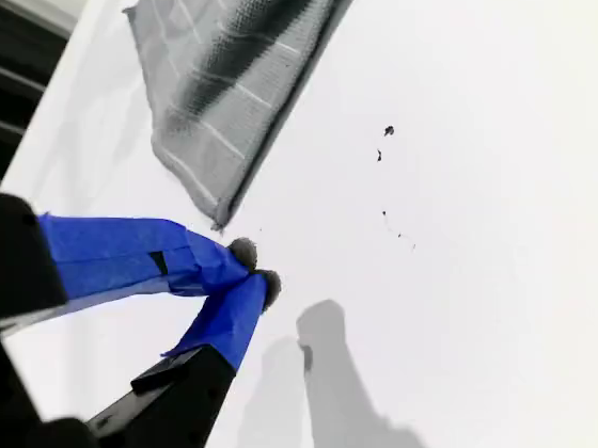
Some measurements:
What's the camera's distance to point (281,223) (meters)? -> Maybe 0.186 m.
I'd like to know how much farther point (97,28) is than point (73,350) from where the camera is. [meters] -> Point (97,28) is 0.260 m farther back.
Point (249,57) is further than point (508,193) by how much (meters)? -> 0.105 m.
